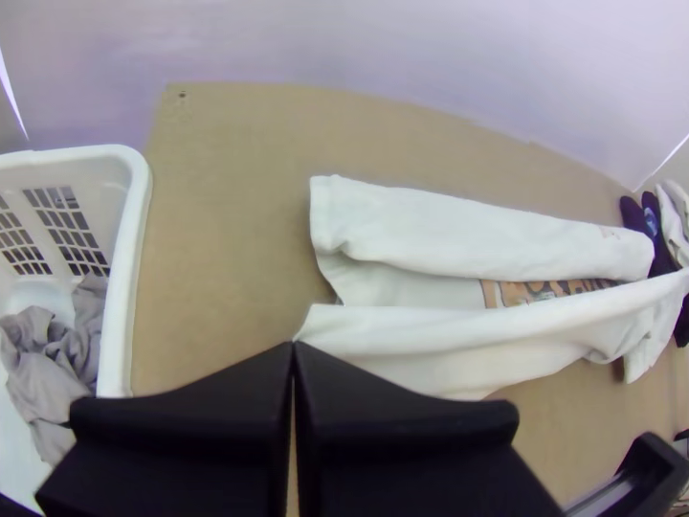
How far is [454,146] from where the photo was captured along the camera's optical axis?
41.6 cm

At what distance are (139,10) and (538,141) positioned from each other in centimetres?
83.3

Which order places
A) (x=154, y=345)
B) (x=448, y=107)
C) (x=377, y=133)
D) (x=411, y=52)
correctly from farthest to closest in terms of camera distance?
(x=448, y=107), (x=411, y=52), (x=377, y=133), (x=154, y=345)

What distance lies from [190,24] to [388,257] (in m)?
0.43

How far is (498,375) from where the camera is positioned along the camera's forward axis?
0.21 m

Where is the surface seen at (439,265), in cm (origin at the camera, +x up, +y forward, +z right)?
(-0.6, 26.8, 8.0)

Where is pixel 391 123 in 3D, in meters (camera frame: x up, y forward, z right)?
(0.170, 0.395, 0.065)

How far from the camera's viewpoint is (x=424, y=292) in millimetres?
286

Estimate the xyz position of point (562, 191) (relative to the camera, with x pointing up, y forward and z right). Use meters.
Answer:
(0.116, 0.477, 0.386)

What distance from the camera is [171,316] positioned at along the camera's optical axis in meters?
0.21

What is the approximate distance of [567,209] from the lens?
18.01 inches

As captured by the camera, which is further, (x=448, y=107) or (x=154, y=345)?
(x=448, y=107)

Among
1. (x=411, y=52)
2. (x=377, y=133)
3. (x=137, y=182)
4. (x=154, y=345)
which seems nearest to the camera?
(x=154, y=345)

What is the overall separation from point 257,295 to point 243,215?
0.242 feet

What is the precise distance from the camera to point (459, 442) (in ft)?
0.13

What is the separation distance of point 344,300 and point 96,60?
0.52 m

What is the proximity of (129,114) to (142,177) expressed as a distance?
34.0 cm

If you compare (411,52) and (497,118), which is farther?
(497,118)

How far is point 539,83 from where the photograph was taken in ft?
1.70

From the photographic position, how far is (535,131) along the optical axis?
635mm

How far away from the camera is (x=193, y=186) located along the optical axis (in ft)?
0.89

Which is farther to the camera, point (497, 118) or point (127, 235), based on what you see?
point (497, 118)

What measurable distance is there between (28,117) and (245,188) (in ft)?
1.81
